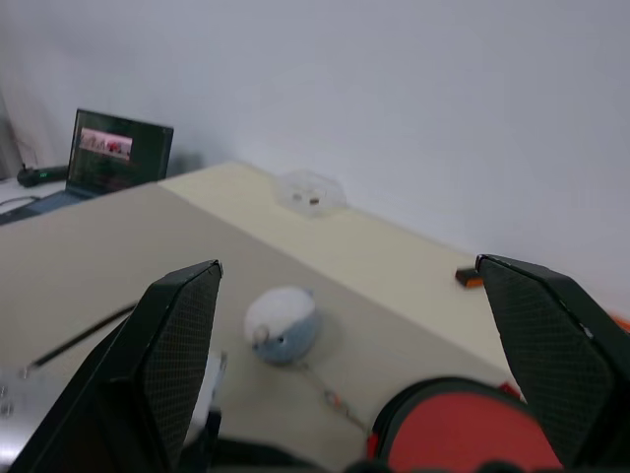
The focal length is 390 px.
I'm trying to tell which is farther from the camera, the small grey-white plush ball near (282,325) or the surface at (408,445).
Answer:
The small grey-white plush ball near (282,325).
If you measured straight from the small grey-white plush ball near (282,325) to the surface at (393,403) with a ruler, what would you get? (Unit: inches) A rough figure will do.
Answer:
It's about 5 in.
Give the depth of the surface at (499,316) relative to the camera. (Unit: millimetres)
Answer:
I'd say 95 mm.
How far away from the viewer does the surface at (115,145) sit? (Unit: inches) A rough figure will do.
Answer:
39 in, roughly.
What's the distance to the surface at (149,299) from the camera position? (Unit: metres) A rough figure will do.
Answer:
Estimated at 0.07 m.
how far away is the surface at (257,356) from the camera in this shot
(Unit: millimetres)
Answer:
About 399 mm from the camera.
